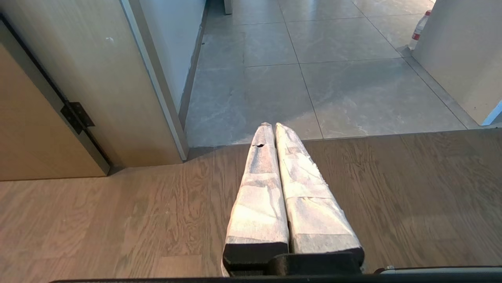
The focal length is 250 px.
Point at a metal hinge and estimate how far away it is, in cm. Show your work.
Position in the image: (73, 112)
Edges: (66, 102), (84, 128)
Apparent size = √((84 - 66)² + (128 - 102)²) = 32 px
Physical size ≈ 9.6 cm
Distance = focal length × physical size / apparent size = 250 × 9.6 / 32 = 75.0 cm
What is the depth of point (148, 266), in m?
0.728
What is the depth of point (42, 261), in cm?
74.7
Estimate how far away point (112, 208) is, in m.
0.861
